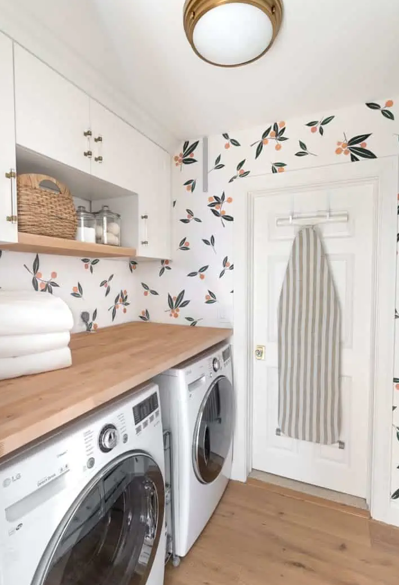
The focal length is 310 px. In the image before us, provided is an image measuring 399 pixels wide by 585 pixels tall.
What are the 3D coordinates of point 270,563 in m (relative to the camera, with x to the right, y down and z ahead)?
(0.33, 1.28, 1.43)

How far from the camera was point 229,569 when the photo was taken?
1.40 m

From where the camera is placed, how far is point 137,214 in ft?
6.12

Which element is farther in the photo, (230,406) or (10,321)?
(230,406)

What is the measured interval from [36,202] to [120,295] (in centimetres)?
111

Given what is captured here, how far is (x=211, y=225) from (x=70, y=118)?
1.03m

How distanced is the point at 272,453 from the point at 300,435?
266mm

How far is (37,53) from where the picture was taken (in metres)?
1.22

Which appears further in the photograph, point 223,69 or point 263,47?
point 223,69

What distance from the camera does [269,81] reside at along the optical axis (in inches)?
60.4

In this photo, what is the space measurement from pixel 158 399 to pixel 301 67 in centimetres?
158

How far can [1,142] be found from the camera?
109 cm

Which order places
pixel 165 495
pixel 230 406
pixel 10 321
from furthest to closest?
pixel 230 406, pixel 165 495, pixel 10 321

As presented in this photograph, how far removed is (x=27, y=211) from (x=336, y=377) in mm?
1808

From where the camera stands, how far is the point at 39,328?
1.09 m

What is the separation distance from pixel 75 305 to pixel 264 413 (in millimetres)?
1422

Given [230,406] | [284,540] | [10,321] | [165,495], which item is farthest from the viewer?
[230,406]

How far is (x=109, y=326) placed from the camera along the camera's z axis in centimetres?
215

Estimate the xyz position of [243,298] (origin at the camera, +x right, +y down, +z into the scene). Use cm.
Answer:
(29, 4, 203)

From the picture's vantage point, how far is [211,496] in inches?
65.4

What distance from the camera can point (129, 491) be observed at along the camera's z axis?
1.03m

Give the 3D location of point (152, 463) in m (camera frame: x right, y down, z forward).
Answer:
(-0.17, 0.61, 1.09)
